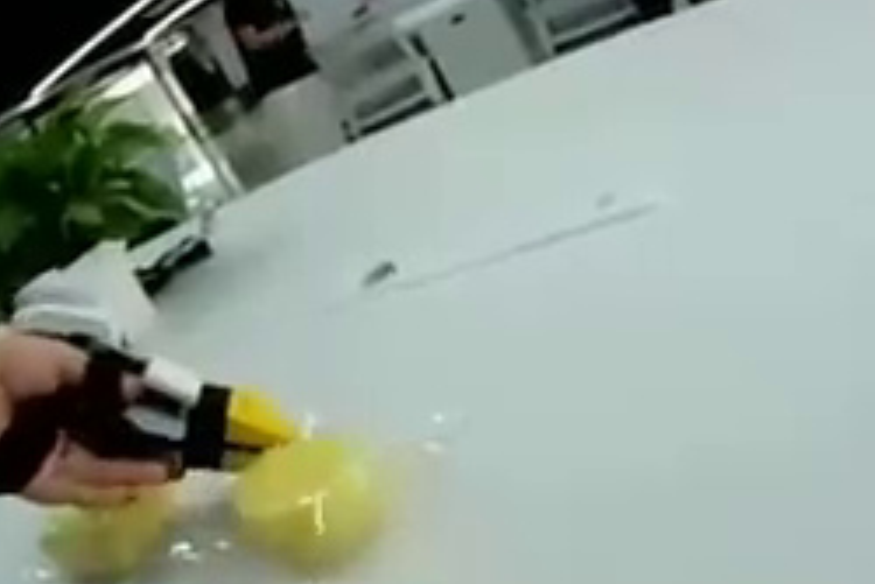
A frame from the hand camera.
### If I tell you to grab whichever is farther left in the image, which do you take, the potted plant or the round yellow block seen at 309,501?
the potted plant

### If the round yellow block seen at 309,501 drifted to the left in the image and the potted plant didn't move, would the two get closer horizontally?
yes

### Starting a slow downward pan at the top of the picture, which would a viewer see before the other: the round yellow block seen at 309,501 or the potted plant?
the potted plant

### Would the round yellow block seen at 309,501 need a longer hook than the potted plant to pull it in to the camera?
no

